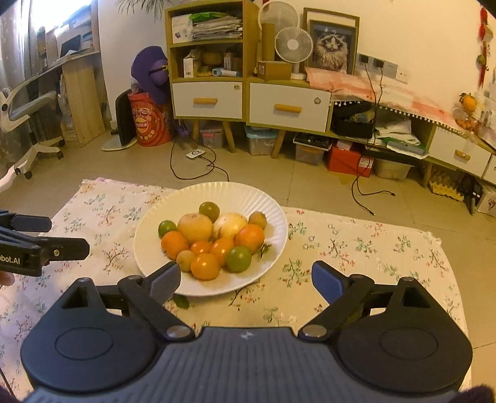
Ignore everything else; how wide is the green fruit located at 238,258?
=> 2.9 centimeters.
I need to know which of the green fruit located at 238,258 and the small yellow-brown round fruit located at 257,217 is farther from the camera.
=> The small yellow-brown round fruit.
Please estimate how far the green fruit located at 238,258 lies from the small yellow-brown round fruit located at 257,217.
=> 7.3 centimeters.
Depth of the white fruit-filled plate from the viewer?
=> 36.5 centimeters.
